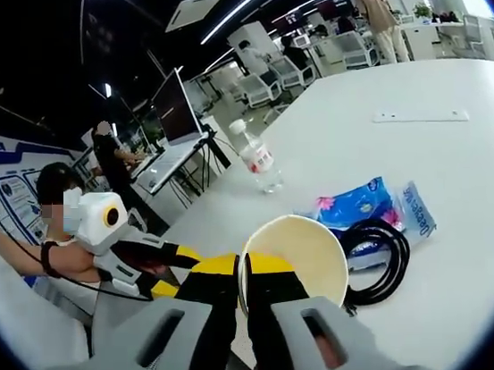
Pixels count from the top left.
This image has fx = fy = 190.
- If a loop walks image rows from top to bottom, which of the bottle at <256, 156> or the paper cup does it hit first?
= the bottle
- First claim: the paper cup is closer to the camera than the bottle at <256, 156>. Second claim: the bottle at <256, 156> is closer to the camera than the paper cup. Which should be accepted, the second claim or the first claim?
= the first claim
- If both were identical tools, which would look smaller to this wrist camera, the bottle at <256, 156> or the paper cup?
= the bottle
